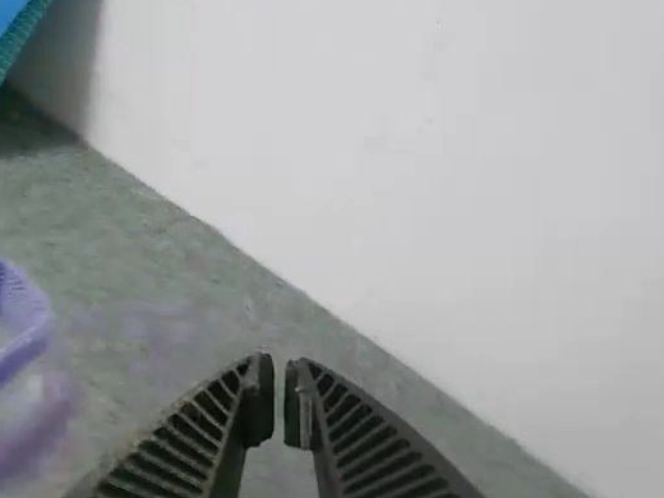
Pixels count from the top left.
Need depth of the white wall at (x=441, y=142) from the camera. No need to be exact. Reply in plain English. The camera sees the white wall at (x=441, y=142) at a depth of 0.42 m.
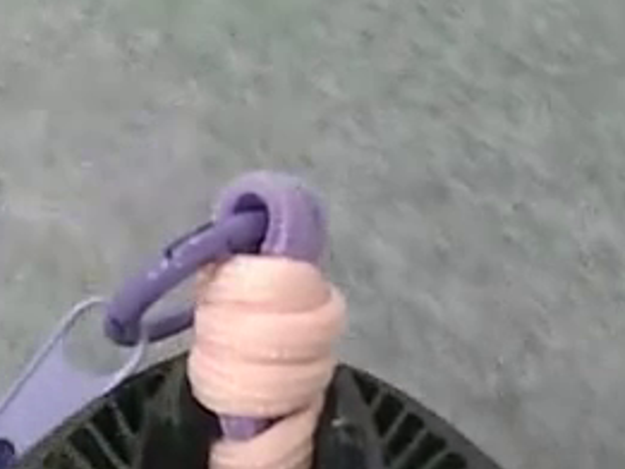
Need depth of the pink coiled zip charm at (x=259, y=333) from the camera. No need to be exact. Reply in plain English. The camera sees the pink coiled zip charm at (x=259, y=333) at a depth of 0.11 m.
